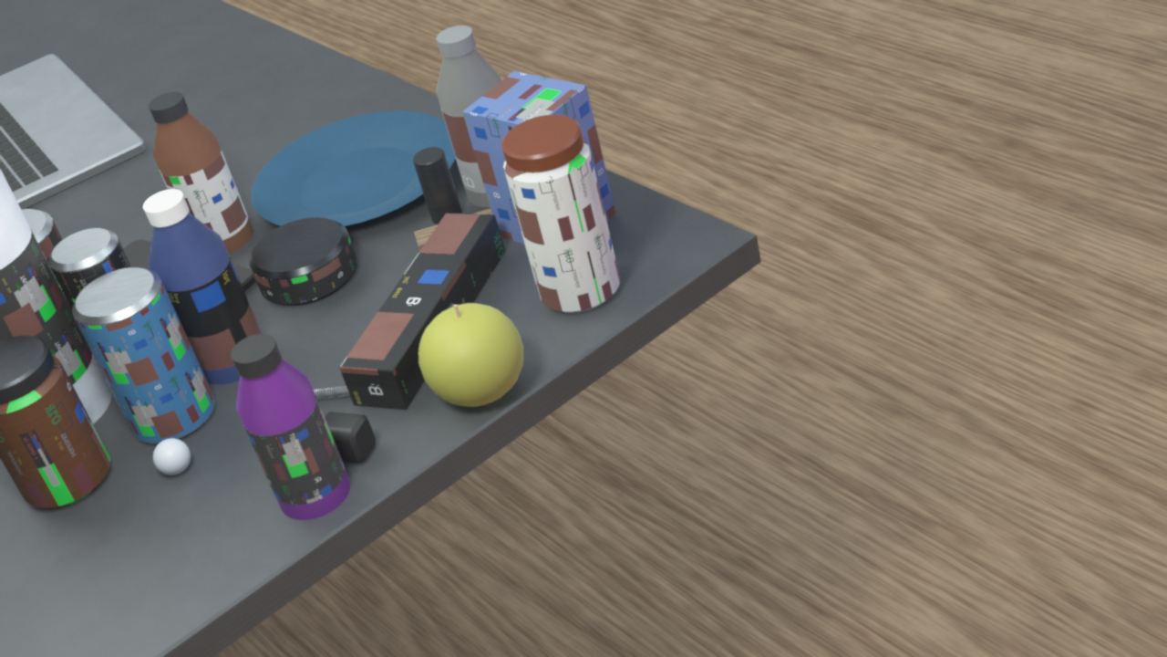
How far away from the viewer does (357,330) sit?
124.1cm

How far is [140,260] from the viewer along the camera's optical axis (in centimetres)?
138.1

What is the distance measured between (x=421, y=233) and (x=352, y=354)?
0.192 m

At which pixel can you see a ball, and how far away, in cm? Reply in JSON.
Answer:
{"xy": [171, 456], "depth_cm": 112.7}

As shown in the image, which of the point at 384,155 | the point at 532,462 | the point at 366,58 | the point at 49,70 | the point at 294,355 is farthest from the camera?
the point at 366,58

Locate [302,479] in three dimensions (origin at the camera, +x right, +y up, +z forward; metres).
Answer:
(-0.189, -0.101, 1.052)

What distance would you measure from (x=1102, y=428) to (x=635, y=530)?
1.927ft

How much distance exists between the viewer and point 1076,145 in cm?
240.5

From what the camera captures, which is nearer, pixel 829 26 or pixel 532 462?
pixel 532 462

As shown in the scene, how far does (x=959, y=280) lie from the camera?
86.74 inches

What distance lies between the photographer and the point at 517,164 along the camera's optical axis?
1.123 metres

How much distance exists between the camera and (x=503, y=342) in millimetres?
1100

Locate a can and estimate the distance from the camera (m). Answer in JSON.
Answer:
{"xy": [144, 354], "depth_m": 1.124}

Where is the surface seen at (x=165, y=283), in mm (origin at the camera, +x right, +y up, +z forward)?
(-312, 34, 1166)

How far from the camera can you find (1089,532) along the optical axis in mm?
1791

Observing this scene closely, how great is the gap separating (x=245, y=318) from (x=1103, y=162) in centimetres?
157.0

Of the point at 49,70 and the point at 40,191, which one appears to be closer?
the point at 40,191

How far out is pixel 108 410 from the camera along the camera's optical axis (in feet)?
4.022

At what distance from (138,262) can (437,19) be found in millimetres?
1949
